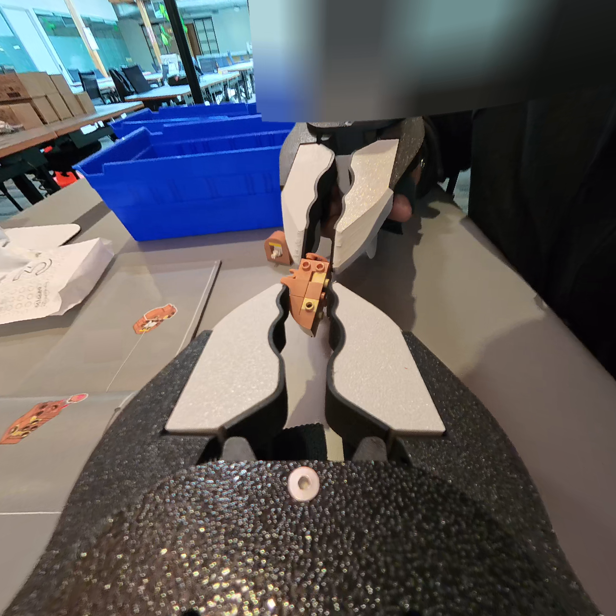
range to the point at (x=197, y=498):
4.7 cm.
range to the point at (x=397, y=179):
14.5 cm.
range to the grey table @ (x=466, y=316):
22.9 cm.
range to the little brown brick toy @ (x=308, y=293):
13.4 cm.
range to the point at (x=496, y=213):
29.1 cm.
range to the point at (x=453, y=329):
22.0 cm.
